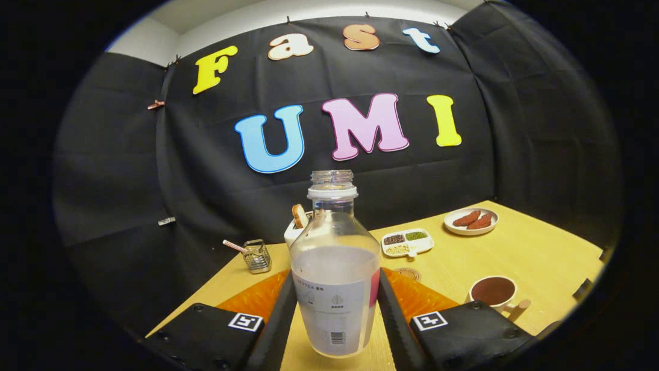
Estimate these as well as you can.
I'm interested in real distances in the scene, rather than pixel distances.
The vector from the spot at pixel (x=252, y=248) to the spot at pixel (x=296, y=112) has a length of 630 mm.
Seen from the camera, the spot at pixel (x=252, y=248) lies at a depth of 586 mm.
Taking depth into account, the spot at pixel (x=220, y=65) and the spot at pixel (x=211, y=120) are 377 mm apart.
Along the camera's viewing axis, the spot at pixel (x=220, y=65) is 737 mm out.
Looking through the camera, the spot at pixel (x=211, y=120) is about 762 mm away.
